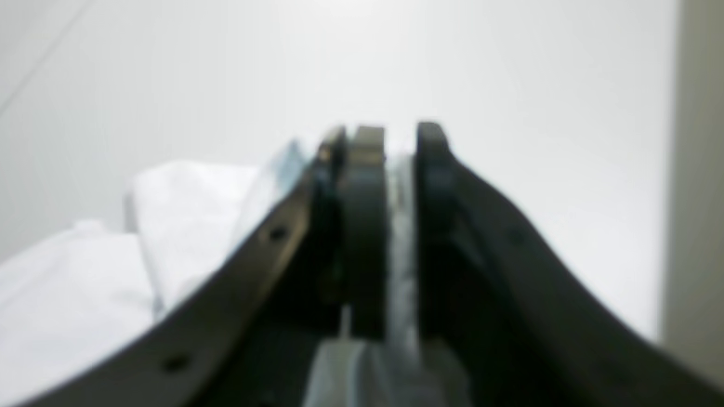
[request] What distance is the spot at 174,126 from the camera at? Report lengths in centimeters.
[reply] That's 32.2 cm.
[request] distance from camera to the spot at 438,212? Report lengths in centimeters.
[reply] 9.0 cm from the camera.
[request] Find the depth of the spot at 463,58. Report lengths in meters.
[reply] Estimated at 0.348 m.
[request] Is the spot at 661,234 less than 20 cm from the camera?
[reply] no
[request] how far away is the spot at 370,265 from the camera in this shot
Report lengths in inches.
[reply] I'd estimate 3.8 in.
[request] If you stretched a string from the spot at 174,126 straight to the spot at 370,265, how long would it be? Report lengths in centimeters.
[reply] approx 26.0 cm
